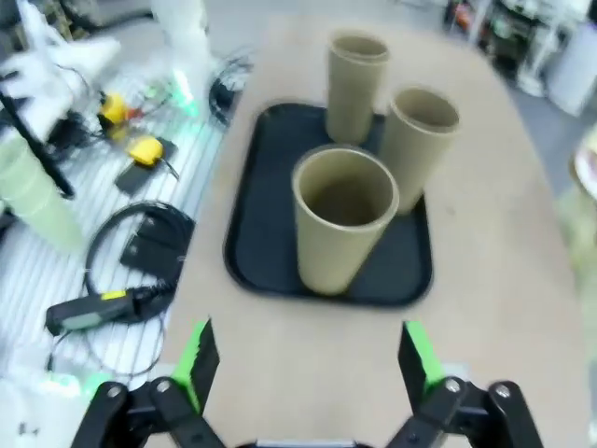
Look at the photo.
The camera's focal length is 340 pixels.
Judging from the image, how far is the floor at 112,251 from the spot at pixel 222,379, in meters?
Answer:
My estimate is 0.37 m.
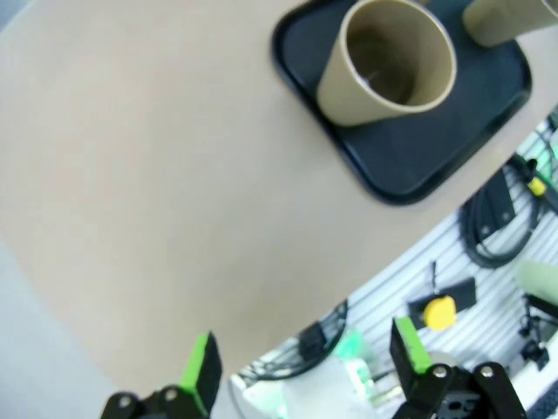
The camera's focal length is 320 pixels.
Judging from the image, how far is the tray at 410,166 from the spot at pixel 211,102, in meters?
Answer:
My estimate is 0.24 m.
